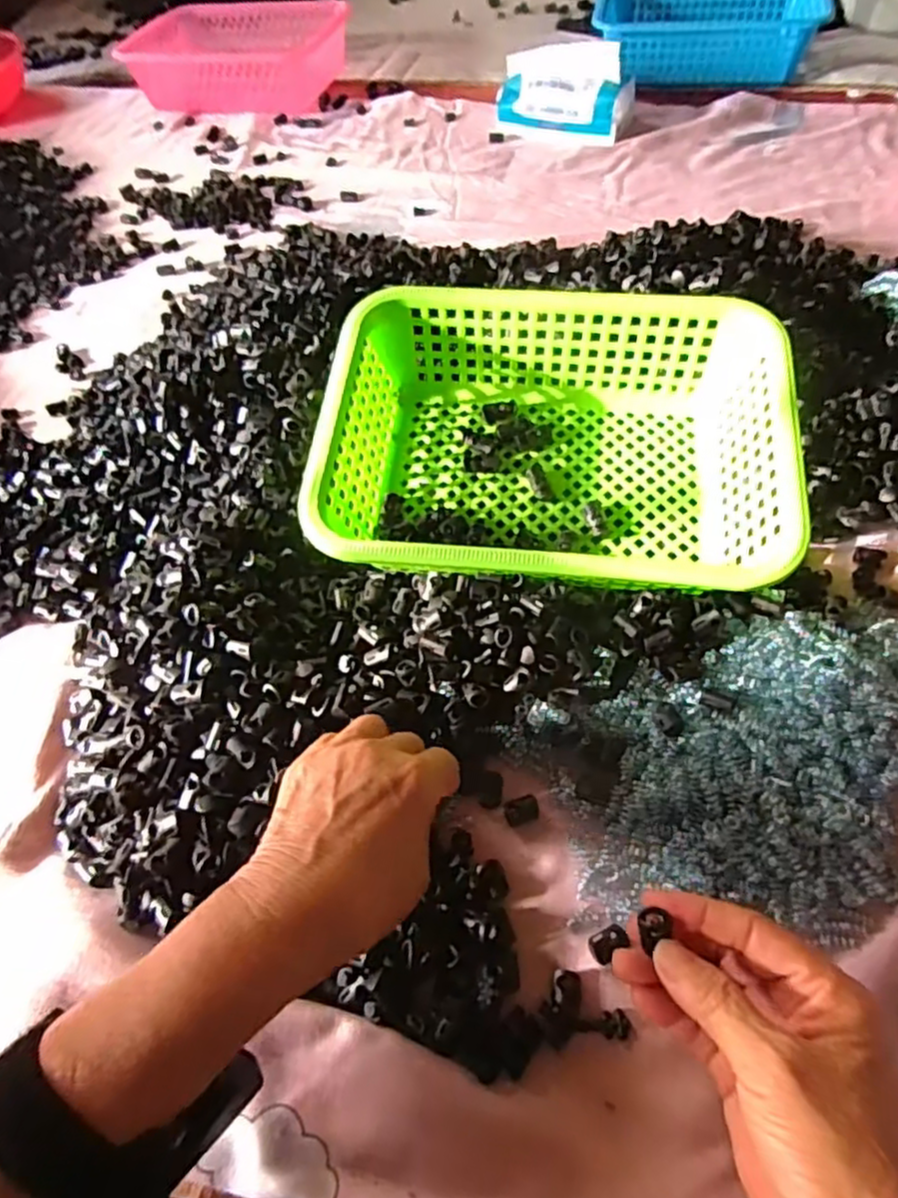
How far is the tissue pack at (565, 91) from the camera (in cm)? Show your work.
Endpoints: (498, 91), (634, 91)
True size ≈ 17.3 cm
Size in the image = 634 - 498 = 136 px
Focal length ≈ 660 px
Distance from the camera = focal length × true size / size in the image = 660 × 17.3 / 136 = 84.0 cm
